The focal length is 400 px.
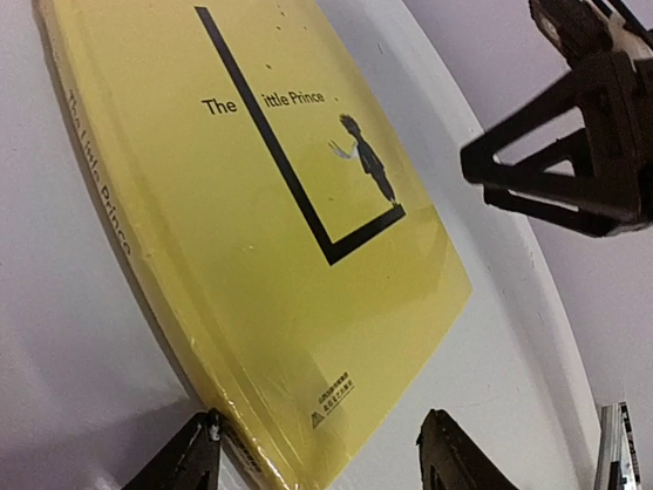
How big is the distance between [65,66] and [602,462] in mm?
596

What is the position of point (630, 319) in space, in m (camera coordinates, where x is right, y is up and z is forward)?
(0.370, -0.094, 0.385)

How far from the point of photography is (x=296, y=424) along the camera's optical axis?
105 millimetres

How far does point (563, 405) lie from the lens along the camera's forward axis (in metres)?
0.300

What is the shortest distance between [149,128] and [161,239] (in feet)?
0.108

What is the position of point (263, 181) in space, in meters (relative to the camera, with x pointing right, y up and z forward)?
(-0.020, 0.020, 0.124)

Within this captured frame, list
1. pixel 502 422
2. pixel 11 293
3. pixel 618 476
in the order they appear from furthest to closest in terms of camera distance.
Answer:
pixel 618 476 → pixel 502 422 → pixel 11 293

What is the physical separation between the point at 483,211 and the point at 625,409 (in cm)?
43.0

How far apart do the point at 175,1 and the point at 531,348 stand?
1.034 ft

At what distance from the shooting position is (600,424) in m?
0.416

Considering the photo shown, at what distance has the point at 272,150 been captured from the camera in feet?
0.433

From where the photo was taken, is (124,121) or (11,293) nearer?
(11,293)

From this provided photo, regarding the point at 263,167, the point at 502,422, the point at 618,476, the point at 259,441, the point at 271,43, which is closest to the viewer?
the point at 259,441

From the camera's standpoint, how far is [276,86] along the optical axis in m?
0.145

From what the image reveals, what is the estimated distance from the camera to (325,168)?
0.493ft

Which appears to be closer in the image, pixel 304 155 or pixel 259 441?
pixel 259 441

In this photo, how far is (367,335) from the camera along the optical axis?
0.139 metres

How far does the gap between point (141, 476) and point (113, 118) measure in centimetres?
8.8

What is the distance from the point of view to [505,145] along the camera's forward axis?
0.507ft

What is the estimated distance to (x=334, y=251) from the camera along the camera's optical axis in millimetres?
139

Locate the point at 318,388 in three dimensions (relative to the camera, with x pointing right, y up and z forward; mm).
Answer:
(-2, -43, 115)

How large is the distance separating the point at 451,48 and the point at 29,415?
460 millimetres
